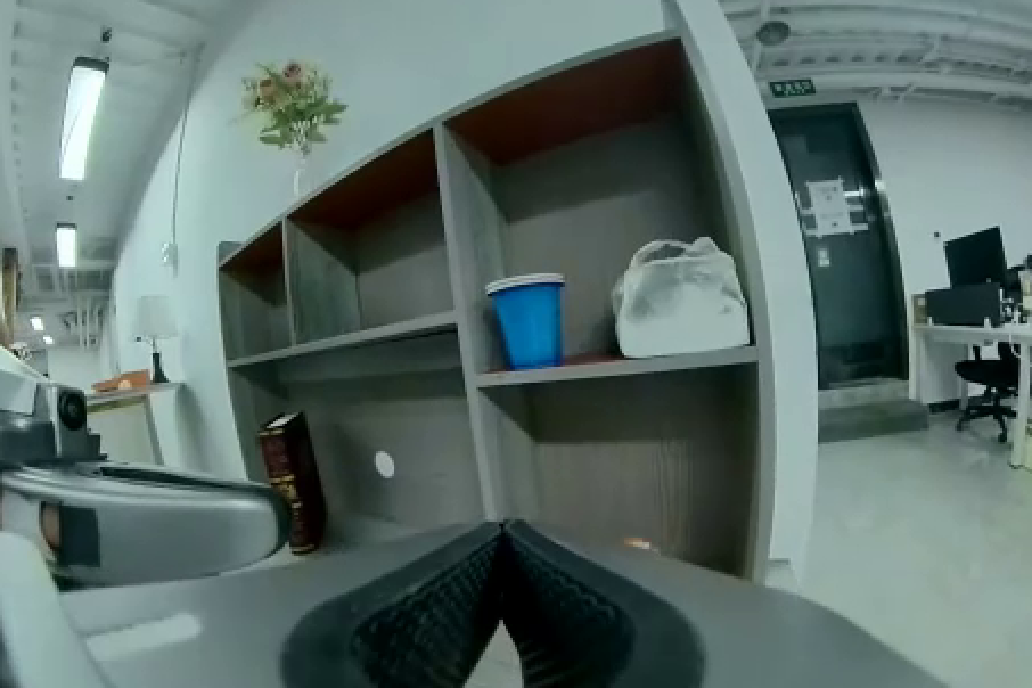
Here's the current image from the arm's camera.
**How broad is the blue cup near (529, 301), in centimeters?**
I'd put it at 5.6 cm.

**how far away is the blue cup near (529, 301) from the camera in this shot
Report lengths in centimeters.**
29.9 cm or so.

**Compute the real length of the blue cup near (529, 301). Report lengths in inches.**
It measures roughly 3.2 in.

